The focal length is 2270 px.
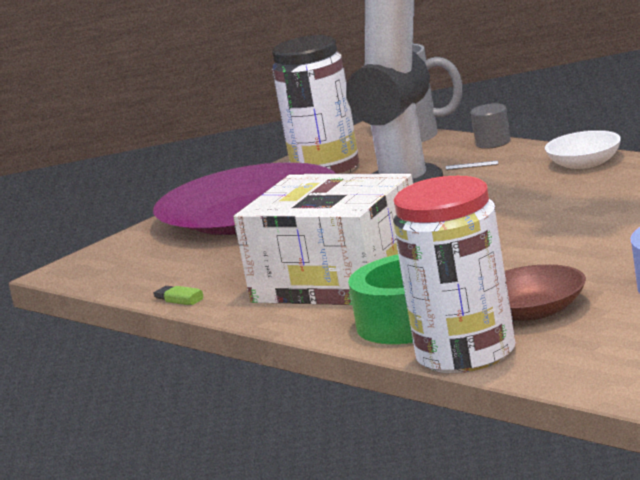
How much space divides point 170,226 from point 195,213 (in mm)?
32

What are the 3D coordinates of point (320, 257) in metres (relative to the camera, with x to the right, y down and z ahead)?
(0.000, 0.017, 2.151)

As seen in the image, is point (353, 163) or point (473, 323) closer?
point (473, 323)

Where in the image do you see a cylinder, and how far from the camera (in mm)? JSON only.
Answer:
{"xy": [490, 126], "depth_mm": 2535}

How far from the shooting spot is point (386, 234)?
2163mm

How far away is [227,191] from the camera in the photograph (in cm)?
253.0

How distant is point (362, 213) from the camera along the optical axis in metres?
2.121

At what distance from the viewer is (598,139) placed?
2.458m

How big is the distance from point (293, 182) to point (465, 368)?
0.373 m

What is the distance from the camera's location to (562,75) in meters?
5.919

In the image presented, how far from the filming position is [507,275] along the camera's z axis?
2.101 m

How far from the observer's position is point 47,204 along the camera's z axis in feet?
18.437

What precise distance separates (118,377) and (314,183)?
2272 millimetres

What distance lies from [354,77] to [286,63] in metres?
0.176

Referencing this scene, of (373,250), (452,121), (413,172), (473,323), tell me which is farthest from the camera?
(452,121)

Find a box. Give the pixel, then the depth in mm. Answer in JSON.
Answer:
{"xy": [316, 235], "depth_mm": 2144}

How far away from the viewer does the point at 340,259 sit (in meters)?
2.141

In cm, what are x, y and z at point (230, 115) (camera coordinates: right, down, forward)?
(-23.5, -32.6, 595.2)
